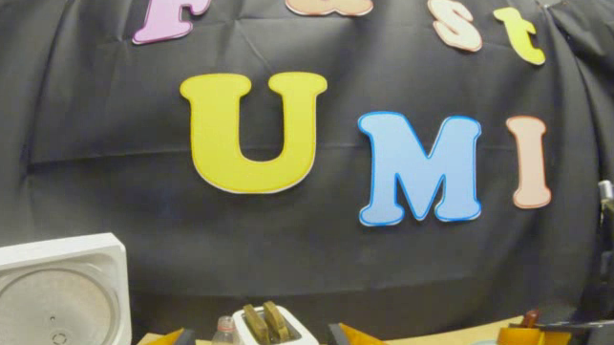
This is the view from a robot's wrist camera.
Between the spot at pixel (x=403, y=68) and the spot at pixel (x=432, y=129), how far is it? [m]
About 0.203m.
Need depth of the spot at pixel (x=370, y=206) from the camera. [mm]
It's about 754mm away.
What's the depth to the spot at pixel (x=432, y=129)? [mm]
Depth: 769mm.
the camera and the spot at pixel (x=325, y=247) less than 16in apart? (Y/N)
N
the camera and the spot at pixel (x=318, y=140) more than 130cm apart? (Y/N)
N
